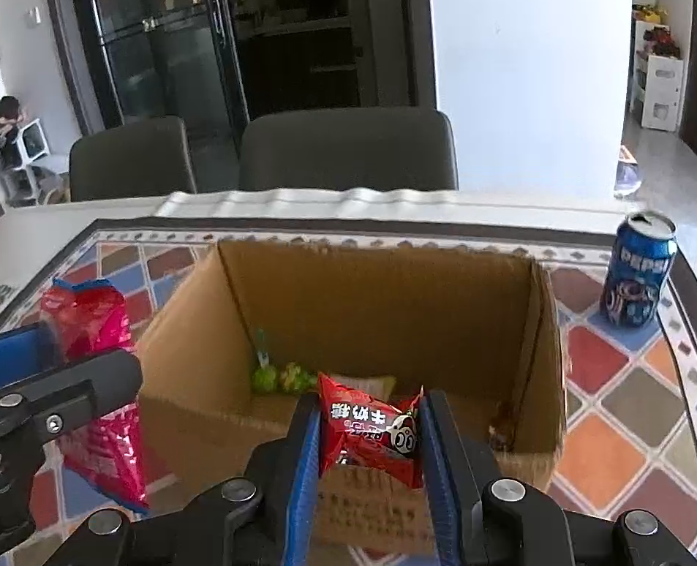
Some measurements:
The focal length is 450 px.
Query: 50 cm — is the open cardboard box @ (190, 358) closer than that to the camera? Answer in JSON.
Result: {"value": true}
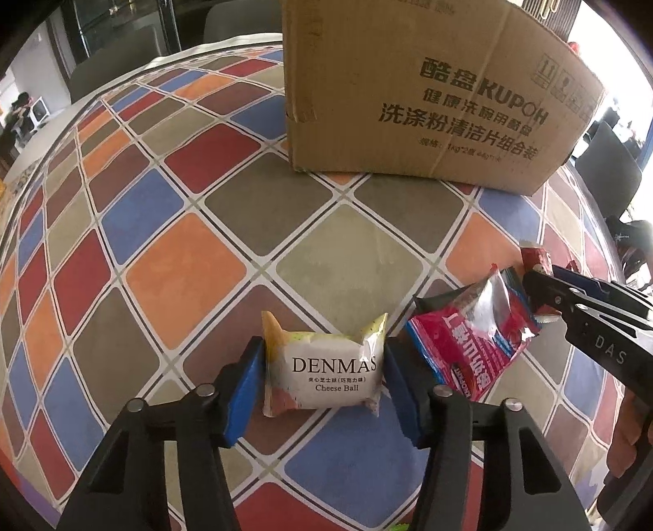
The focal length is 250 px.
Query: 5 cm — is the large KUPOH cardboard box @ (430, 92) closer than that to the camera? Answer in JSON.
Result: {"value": false}
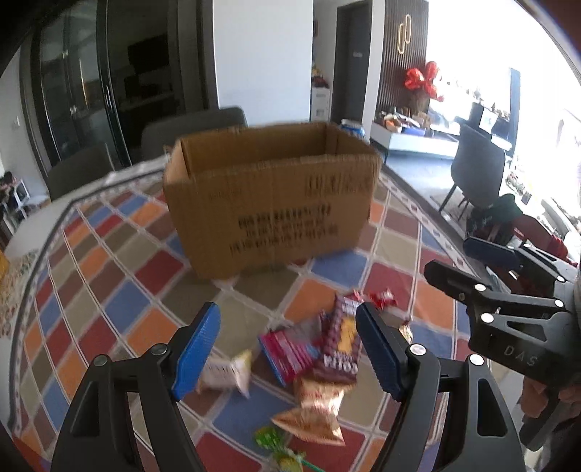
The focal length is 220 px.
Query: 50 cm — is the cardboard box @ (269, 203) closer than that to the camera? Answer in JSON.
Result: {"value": true}
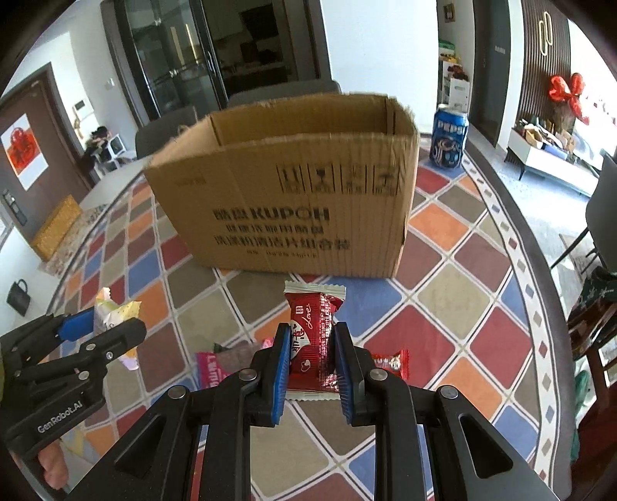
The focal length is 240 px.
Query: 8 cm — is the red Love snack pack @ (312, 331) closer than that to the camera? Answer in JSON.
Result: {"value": false}
